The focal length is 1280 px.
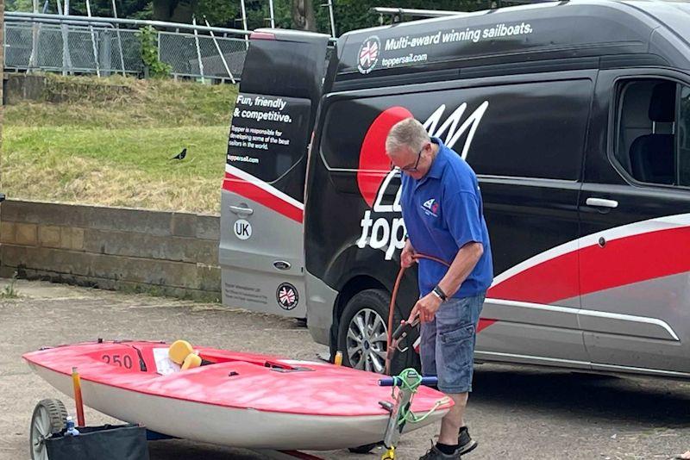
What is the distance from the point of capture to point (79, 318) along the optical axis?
1316cm

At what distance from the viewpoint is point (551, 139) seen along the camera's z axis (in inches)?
314

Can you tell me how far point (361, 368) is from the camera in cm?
903

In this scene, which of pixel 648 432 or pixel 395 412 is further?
pixel 648 432

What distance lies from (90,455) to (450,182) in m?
2.25

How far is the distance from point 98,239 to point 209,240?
1.91m

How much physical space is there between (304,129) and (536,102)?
3949mm

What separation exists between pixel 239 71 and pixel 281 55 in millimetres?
16829

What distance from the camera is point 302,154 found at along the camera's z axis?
11742 mm

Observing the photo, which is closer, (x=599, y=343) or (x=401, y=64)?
(x=599, y=343)

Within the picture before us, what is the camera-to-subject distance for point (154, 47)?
2630 centimetres

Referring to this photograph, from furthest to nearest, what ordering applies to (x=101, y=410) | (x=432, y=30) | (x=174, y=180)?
(x=174, y=180) → (x=432, y=30) → (x=101, y=410)

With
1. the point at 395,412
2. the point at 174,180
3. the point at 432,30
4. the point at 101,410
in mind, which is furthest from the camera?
the point at 174,180

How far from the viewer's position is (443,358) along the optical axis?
6645mm

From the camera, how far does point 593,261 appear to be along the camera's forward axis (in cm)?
765

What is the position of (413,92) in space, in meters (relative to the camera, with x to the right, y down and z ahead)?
(0.49, -0.98, 9.08)

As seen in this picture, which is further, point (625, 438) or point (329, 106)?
point (329, 106)

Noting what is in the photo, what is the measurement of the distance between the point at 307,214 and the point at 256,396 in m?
3.63

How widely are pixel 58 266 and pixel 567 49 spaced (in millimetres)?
9460

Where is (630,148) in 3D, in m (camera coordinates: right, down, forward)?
(1.73, -0.49, 7.74)

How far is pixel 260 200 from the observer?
38.9 ft

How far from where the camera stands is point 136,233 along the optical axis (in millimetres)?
15023

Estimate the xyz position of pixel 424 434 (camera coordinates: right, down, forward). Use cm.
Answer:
(50, 128, 801)
